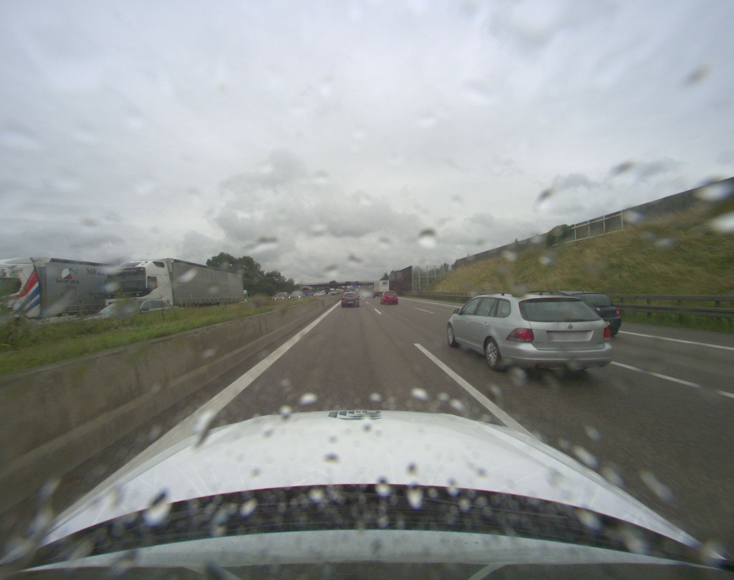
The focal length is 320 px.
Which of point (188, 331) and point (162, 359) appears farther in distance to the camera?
point (188, 331)

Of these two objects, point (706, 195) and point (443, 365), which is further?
point (706, 195)

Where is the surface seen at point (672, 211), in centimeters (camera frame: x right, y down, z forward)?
(2373, -607, 2642)

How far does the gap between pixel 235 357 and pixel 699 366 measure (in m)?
9.03

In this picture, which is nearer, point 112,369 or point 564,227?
point 112,369

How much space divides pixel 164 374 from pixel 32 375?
1793 mm

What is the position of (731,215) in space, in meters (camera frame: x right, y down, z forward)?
(21.91, -4.43, 20.60)

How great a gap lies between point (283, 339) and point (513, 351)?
22.9ft

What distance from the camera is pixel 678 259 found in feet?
65.9

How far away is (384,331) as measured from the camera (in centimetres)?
1205

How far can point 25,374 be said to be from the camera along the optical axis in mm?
2488

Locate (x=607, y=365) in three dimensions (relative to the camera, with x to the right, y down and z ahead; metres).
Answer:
(2.99, 0.94, 4.20)

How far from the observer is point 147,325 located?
19.3ft

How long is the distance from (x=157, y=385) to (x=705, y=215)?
3156cm

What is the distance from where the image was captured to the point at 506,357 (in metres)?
5.68

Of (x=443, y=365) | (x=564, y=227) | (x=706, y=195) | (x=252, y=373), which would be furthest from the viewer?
(x=564, y=227)

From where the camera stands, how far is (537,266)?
123 feet

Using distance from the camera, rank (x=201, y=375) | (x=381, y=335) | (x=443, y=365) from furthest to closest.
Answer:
(x=381, y=335)
(x=443, y=365)
(x=201, y=375)

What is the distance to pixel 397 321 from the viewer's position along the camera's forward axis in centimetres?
1561

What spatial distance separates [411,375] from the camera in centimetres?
584

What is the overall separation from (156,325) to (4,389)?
13.0 feet

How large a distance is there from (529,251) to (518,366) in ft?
154

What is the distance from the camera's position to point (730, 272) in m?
16.3
